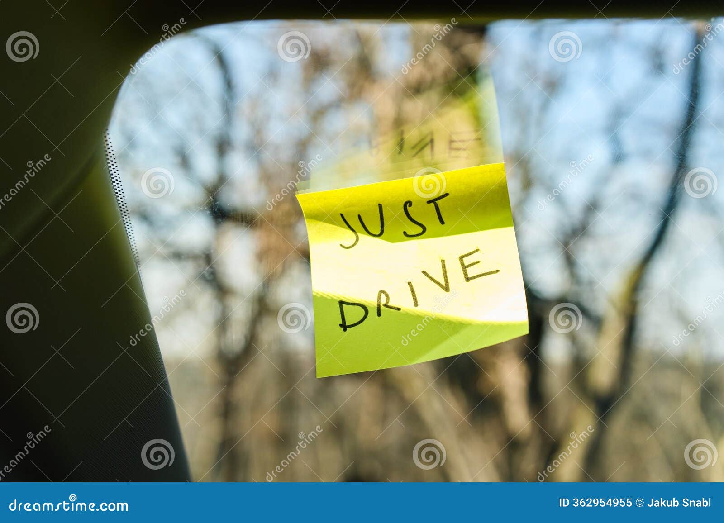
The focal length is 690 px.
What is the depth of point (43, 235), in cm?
24.9
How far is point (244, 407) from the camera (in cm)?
25.3
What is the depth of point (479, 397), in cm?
24.9
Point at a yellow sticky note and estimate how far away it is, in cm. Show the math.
Location: (414, 270)
Edge pixels: (314, 307), (514, 231)
Size in the image = sqrt((514 - 314)^2 + (307 - 231)^2) = 214 px
Actual size ≈ 7.6 cm
Depth = focal length * actual size / size in the image = 690 * 7.6 / 214 = 24.5 cm
